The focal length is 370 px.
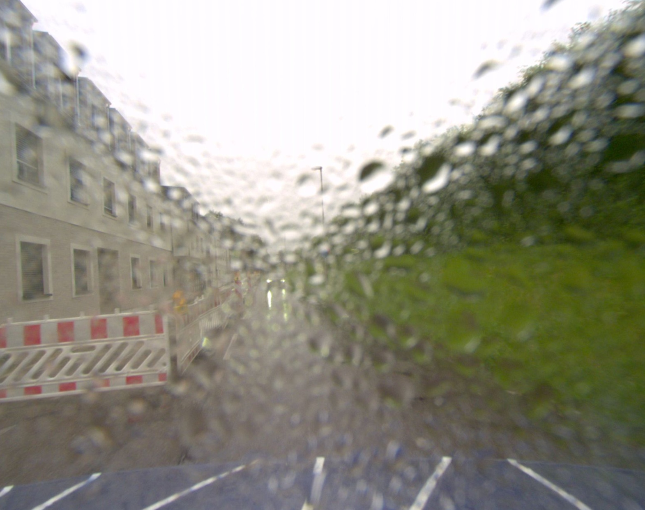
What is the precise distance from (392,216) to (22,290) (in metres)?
14.7

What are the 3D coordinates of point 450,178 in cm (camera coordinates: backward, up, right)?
(-1248, 250, 424)

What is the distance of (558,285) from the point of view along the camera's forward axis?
22.3ft

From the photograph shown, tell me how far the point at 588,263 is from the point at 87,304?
13668mm

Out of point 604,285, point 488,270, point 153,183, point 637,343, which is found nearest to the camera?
point 637,343

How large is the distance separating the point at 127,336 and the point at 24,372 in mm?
4667

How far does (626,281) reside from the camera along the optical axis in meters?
5.98

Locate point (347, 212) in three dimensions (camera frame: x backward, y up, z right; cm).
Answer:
(-2755, 306, 183)

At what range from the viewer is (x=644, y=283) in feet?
18.3

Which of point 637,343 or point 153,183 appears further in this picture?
point 153,183

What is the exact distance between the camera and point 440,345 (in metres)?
6.97

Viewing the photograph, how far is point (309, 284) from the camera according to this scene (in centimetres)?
2874

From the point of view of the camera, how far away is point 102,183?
13991 mm

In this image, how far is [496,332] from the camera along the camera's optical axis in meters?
6.15

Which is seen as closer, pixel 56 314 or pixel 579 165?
pixel 579 165

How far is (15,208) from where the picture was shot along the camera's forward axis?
8860 mm

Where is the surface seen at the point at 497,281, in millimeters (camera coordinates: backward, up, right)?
(-8516, -612, 3984)

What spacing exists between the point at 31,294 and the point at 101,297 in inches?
154

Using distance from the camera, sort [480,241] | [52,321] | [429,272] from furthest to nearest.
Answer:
1. [480,241]
2. [429,272]
3. [52,321]

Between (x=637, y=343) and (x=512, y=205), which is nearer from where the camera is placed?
(x=637, y=343)

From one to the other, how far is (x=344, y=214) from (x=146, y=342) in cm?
2365

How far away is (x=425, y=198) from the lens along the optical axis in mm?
15037

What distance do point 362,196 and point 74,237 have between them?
19174mm
